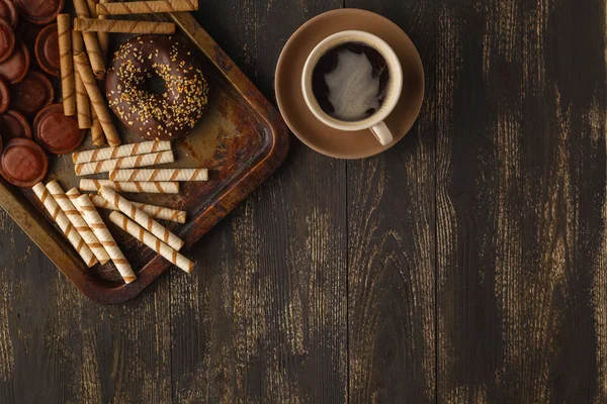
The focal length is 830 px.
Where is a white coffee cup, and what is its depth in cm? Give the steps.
Pixel: (389, 91)
Endpoints: (329, 36), (389, 142)
Size in the image = sqrt((389 - 329)^2 + (142 - 36)^2) = 122 px
Actual size ≈ 11.1 cm
Distance from the camera = focal length * actual size / size in the image = 830 * 11.1 / 122 = 75.5 cm
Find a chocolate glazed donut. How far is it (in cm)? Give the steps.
Pixel: (150, 101)
Endpoints: (127, 41), (185, 134)
Size in the image = sqrt((185 - 127)^2 + (134 - 41)^2) = 110 px
Actual size ≈ 10.4 cm
Distance from the camera = focal length * actual size / size in the image = 830 * 10.4 / 110 = 78.5 cm
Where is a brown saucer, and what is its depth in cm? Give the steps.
Pixel: (295, 95)
Endpoints: (291, 129), (405, 33)
Size in the image = sqrt((405 - 291)^2 + (129 - 33)^2) = 149 px
Actual size ≈ 13.9 cm
Distance from the camera = focal length * actual size / size in the image = 830 * 13.9 / 149 = 77.4 cm
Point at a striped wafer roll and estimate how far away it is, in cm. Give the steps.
Pixel: (122, 26)
Endpoints: (74, 24), (174, 28)
Size in the image = sqrt((174 - 74)^2 + (28 - 24)^2) = 100 px
Actual size ≈ 9.5 cm
Distance from the camera = focal length * actual size / size in the image = 830 * 9.5 / 100 = 78.8 cm
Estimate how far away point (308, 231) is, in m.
0.825
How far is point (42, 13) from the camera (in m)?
0.799
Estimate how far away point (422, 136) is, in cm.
81.5
